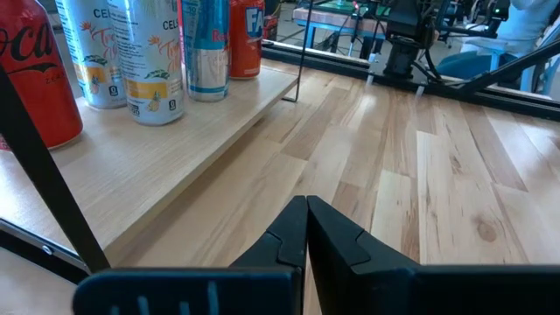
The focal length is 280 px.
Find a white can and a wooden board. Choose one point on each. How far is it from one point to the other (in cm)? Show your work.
White can: at (144, 18), depth ≈ 23.3 cm
Wooden board: at (131, 163), depth ≈ 24.0 cm
Offset across the image ≈ 12.1 cm
Depth offset = 24.0 - 23.3 = 0.7 cm
Total distance = √(offset across the image² + depth offset²) = √(12.1² + 0.7²) = 12.1 cm
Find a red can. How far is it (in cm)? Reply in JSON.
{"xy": [30, 56], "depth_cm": 20.2}
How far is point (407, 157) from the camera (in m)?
0.387
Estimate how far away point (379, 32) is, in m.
1.556
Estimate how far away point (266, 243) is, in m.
0.067
